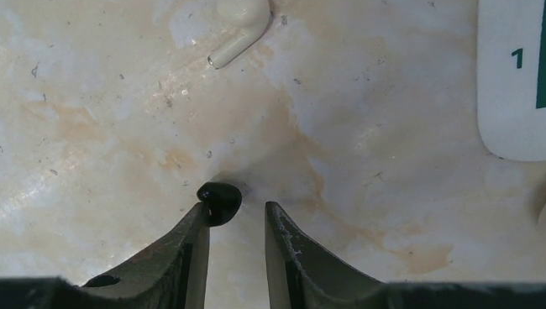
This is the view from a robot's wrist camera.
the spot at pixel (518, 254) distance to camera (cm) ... 15.1
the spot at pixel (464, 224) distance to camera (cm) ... 14.9
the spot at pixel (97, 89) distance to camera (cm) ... 14.8
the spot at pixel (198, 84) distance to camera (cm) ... 14.2
